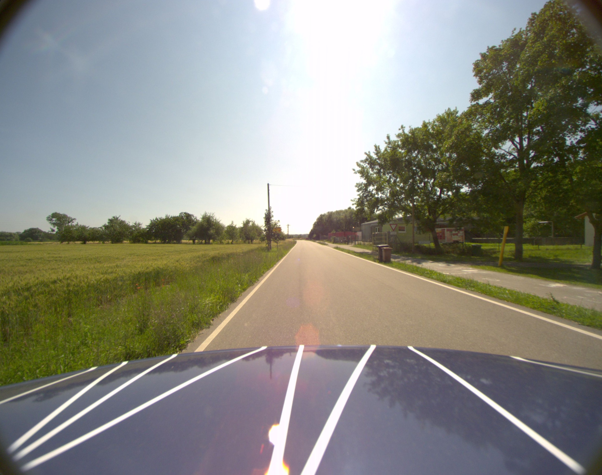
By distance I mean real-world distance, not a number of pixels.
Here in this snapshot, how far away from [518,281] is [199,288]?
34.0 ft

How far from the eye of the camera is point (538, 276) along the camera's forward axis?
8279 millimetres

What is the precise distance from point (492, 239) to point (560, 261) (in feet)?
59.0

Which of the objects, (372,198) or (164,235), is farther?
(164,235)

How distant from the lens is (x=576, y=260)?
15.3 meters

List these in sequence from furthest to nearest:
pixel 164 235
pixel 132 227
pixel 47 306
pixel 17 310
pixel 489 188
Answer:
1. pixel 132 227
2. pixel 164 235
3. pixel 489 188
4. pixel 47 306
5. pixel 17 310

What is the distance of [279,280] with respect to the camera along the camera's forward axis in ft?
28.1

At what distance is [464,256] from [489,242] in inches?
695

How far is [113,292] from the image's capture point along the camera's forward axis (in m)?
5.21

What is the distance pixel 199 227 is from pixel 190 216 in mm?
9678

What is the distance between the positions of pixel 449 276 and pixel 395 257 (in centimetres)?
781

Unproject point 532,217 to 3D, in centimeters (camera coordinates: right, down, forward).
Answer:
(3753, -370, 3438)

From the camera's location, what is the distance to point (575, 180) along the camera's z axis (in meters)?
8.51

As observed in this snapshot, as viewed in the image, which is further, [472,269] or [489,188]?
[489,188]

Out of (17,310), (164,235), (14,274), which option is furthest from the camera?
(164,235)

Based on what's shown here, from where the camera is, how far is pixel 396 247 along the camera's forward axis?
2191 centimetres

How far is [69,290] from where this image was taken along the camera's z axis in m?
4.55

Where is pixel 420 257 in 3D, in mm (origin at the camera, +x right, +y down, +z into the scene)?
(9545, 1393, 17086)

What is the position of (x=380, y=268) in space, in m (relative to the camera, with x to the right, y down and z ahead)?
(4.05, 1.48, 10.93)

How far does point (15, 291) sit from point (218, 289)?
12.4 ft

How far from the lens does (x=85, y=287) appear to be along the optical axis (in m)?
4.92

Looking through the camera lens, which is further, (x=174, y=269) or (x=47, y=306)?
(x=174, y=269)

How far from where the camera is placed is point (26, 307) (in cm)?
369
